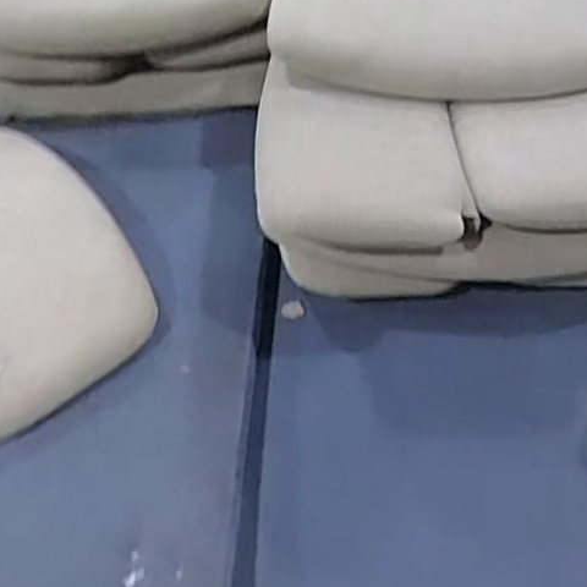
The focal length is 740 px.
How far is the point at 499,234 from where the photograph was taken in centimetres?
69.7

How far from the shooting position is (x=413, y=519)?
0.69 m

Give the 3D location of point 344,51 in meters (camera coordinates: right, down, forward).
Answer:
(0.057, -0.273, 0.808)

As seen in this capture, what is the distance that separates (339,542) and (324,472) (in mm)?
63

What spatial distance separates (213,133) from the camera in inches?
38.27

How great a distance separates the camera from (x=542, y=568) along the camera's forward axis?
2.133 ft

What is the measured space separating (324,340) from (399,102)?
0.27m

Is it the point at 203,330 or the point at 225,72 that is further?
the point at 225,72

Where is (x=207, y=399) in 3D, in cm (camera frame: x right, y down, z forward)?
(-8.1, 10.0, 73.9)

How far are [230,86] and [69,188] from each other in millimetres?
261

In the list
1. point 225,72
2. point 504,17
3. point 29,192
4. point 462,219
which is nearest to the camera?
point 462,219

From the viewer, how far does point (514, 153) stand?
2.353 feet

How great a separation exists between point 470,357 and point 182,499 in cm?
31.1

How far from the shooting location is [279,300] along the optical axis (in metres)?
0.83

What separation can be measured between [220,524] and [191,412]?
108 mm

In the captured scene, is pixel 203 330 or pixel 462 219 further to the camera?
pixel 203 330

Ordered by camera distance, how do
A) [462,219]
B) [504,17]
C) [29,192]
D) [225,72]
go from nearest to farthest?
[462,219], [504,17], [29,192], [225,72]

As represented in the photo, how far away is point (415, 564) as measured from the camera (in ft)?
2.18

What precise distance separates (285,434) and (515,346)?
0.829 ft

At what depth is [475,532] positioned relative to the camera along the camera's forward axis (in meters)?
0.68

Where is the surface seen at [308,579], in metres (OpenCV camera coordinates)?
(0.016, 0.240, 0.659)

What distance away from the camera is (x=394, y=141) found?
75.0cm

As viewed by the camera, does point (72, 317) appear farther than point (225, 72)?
No
